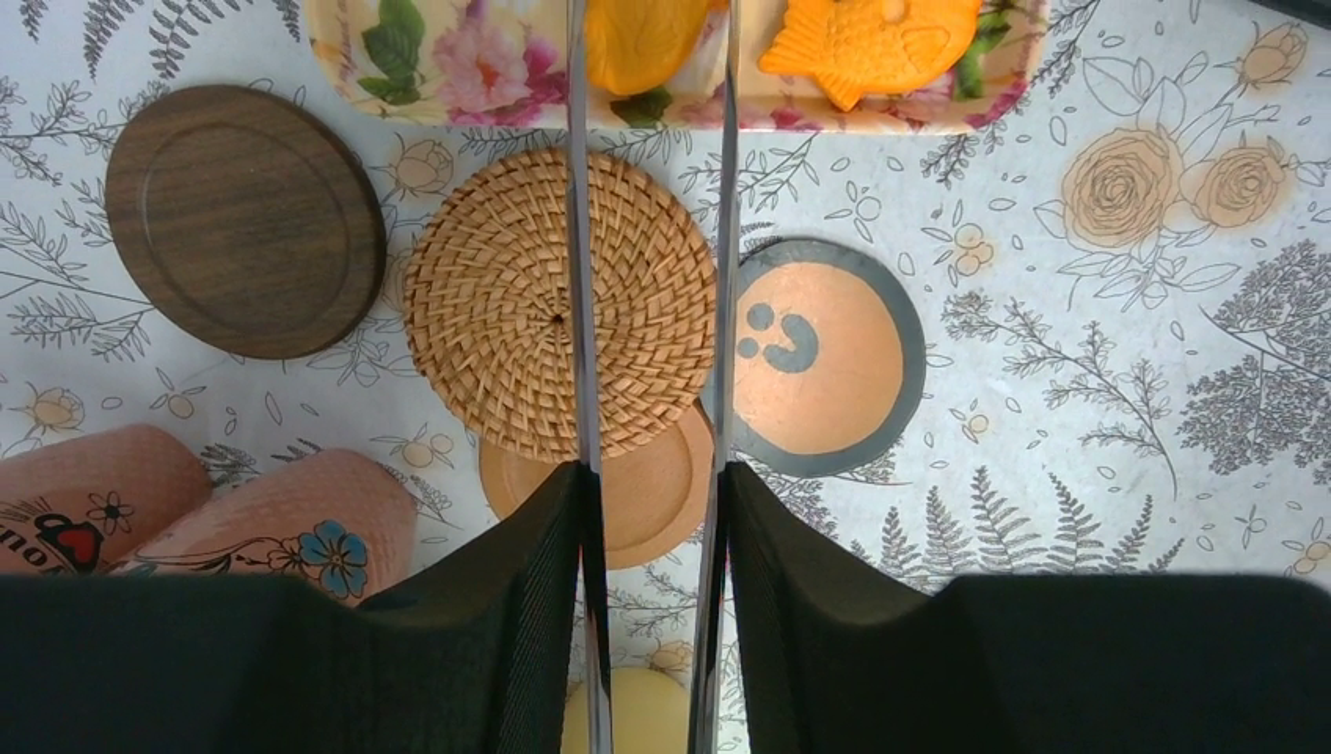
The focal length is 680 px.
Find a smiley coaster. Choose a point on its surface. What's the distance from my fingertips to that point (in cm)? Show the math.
Where the fingertips would meet: at (658, 469), depth ≈ 14.9 cm
Smiley coaster: at (829, 338), depth ≈ 24.3 cm
Ahead = object depth - fingertip depth = 24.3 - 14.9 = 9.4 cm
Right of the fingertips ≈ 6.0 cm
Down from the fingertips ≈ -3.5 cm
Distance = √(ahead² + right² + down²) = √(9.4² + 6.0² + (-3.5)²) = 11.7 cm
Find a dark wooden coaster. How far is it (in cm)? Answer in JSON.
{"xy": [242, 208], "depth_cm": 21.9}
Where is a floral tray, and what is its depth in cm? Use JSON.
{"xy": [432, 62], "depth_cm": 20.7}
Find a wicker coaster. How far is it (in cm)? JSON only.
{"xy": [487, 274], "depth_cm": 22.4}
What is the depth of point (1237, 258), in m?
0.234
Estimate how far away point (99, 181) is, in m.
0.222
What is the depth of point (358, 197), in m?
0.217
